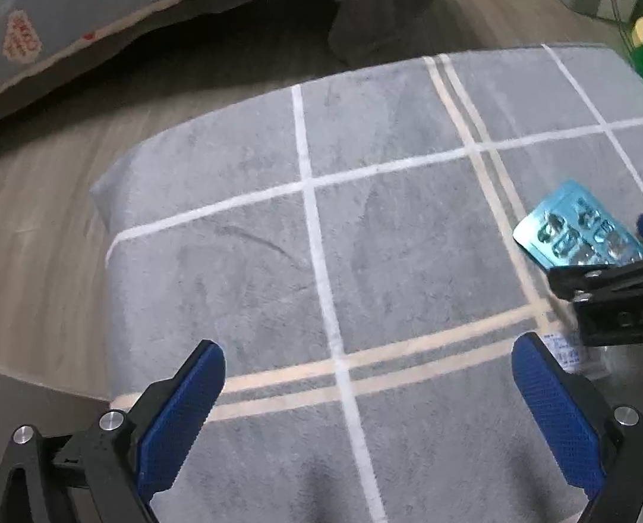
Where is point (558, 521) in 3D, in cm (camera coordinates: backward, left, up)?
(-12.6, -11.8, -14.2)

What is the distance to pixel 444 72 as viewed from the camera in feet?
0.86

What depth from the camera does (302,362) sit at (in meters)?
0.19

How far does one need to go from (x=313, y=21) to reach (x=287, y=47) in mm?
117

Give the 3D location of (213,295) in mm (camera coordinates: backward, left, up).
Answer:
(-217, 66, -21)

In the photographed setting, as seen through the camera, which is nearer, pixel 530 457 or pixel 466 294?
pixel 530 457

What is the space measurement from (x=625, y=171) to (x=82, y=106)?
42.93 inches

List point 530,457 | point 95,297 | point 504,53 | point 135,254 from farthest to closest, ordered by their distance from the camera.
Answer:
point 95,297, point 504,53, point 135,254, point 530,457

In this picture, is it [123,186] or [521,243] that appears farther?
[123,186]

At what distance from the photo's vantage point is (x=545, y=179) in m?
0.21

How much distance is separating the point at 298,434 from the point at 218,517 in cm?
7.1

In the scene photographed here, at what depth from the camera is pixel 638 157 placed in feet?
0.66

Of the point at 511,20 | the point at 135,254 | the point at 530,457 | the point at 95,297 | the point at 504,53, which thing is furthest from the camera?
the point at 511,20

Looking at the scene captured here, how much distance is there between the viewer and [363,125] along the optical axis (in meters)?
0.25

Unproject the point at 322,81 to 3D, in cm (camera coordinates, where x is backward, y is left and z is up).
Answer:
(-27.6, 0.2, 14.7)

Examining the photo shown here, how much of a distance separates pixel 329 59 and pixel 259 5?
0.38 m

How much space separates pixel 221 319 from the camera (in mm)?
209

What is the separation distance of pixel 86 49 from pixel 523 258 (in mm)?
940

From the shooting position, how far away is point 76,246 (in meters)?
0.56

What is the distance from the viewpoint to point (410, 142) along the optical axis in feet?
0.79

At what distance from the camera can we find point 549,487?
0.449 ft

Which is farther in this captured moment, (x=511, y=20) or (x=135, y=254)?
(x=511, y=20)

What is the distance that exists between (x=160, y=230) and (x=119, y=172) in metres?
0.09
